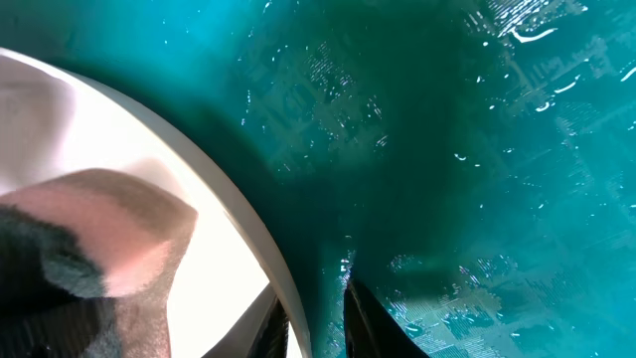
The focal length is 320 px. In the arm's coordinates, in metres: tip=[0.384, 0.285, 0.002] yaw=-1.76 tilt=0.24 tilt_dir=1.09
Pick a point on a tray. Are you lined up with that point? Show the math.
Tray: at (215, 273)
Spot straight below the gripper: (318, 285)
Gap right in the image ≈ -0.033 m
Gap up in the image ≈ 0.000 m
Image right, in the arm's axes = (cos(yaw), sin(yaw)) = (cos(-1.76), sin(-1.76)) = (-0.188, -0.982)
Image up, in the arm's axes = (-sin(yaw), cos(yaw)) = (0.982, -0.188)
Move = gap right * image right + gap up * image up = -0.033 * (-0.188, -0.982) + 0.000 * (0.982, -0.188) = (0.006, 0.032) m
Goal = tip + move = (0.384, 0.285) + (0.006, 0.032) = (0.390, 0.317) m
Distance to move = sqrt(0.006^2 + 0.032^2) = 0.033 m
Lined up (within 0.02 m)? 0.033 >= 0.02, so no
